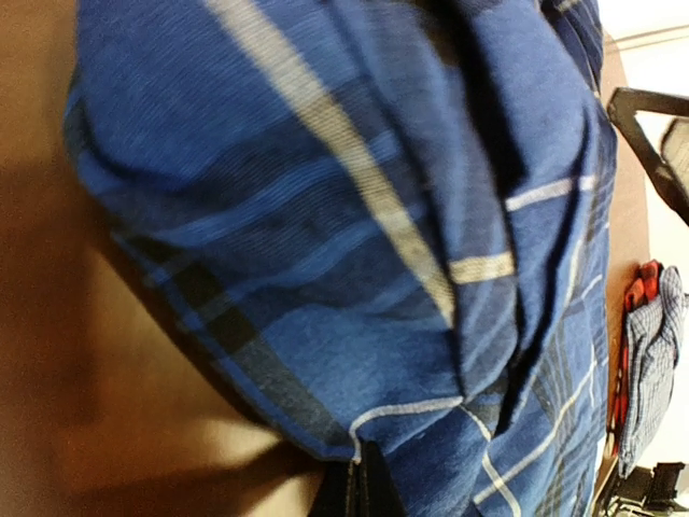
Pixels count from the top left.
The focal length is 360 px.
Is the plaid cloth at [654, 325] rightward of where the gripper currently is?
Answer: Yes.
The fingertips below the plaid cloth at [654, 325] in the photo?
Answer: Yes.
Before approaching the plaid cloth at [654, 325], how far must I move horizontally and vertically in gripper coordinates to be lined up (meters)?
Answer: 0.346 to the right, 0.104 down
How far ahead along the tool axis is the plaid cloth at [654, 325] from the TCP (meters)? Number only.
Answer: 0.204
